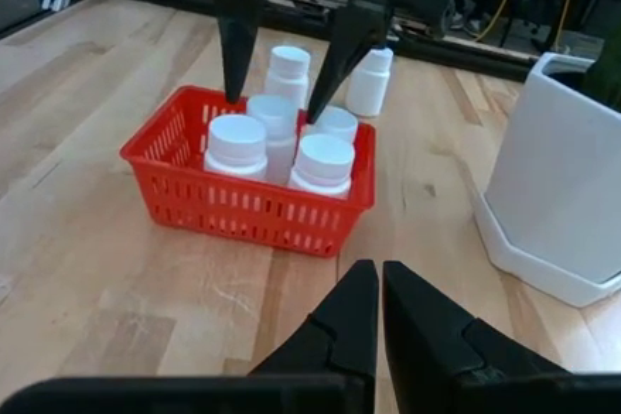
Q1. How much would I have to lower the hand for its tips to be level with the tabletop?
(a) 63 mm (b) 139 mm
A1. (b) 139 mm

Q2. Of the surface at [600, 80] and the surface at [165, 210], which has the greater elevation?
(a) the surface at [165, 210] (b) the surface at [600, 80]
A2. (b) the surface at [600, 80]

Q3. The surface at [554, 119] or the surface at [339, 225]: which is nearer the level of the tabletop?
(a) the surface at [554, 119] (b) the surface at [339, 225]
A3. (b) the surface at [339, 225]

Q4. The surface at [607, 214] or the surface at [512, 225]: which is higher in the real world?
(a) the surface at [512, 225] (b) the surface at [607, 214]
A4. (b) the surface at [607, 214]

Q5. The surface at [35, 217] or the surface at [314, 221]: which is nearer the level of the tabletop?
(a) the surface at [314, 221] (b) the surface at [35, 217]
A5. (b) the surface at [35, 217]

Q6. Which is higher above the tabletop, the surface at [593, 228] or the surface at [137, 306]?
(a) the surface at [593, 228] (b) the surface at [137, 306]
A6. (a) the surface at [593, 228]

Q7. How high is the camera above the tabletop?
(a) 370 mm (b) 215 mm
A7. (b) 215 mm

